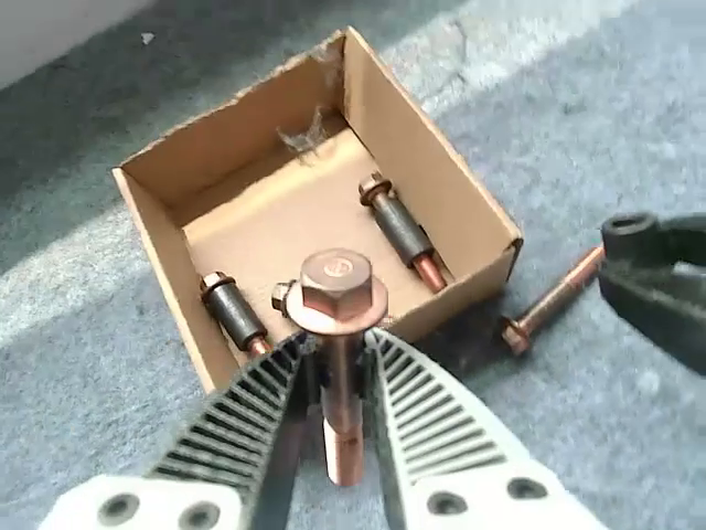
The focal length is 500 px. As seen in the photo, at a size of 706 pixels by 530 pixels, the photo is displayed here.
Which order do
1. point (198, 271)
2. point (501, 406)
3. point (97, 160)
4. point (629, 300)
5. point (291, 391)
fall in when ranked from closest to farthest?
point (291, 391), point (629, 300), point (501, 406), point (198, 271), point (97, 160)

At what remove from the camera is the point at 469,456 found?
0.279 ft

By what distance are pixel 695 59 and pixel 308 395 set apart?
12.15 inches

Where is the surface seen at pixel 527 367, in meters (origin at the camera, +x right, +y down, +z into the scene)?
(0.085, 0.050, 0.243)

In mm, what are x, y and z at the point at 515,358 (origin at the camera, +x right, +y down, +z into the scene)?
(80, 46, 246)

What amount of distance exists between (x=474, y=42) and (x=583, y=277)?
0.552 feet

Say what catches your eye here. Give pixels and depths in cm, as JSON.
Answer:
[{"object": "loose bolt", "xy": [552, 304], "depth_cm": 24.4}, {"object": "cardboard box", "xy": [425, 126], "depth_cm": 24.0}, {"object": "copper bolt", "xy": [343, 366], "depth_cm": 11.5}]

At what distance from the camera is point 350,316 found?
0.331 feet

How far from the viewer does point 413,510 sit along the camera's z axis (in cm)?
7.3

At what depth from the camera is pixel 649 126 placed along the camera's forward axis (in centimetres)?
27.9

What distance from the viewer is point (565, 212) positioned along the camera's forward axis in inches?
10.59

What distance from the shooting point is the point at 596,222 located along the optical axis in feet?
0.87

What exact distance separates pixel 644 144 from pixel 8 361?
382 millimetres

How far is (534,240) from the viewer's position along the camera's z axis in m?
0.27

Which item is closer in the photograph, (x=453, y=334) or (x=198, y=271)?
(x=453, y=334)

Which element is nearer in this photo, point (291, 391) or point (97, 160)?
point (291, 391)

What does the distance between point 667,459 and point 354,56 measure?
248mm

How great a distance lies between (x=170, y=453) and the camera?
0.09 meters
